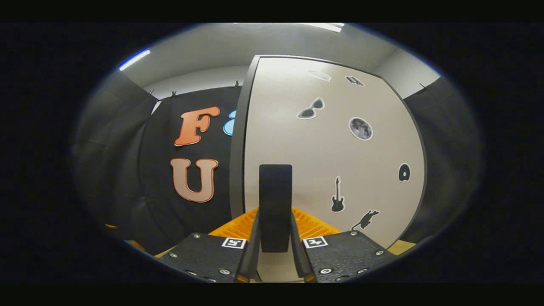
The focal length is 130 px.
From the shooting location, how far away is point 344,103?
0.18 meters

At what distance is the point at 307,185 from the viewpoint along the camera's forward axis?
0.17 meters

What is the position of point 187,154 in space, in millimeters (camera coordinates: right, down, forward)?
(-407, -46, 515)

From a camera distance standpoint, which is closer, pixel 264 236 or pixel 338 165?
pixel 264 236

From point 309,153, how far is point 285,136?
4.1 centimetres

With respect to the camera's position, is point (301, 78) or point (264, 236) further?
point (301, 78)

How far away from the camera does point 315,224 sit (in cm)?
9.9

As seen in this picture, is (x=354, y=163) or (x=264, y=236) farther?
(x=354, y=163)

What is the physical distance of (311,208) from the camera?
0.530 feet

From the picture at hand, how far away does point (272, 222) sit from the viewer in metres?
0.12

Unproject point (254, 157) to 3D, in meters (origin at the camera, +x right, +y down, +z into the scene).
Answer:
(-0.023, -0.009, 0.167)

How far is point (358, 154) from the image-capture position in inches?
6.65

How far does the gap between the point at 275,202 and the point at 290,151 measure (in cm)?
7.9

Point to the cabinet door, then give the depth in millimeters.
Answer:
[331,153], 171 millimeters

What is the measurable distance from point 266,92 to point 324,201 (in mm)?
212

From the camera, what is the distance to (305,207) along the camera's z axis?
0.531ft

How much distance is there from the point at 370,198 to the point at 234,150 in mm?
233

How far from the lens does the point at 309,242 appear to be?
0.214 ft
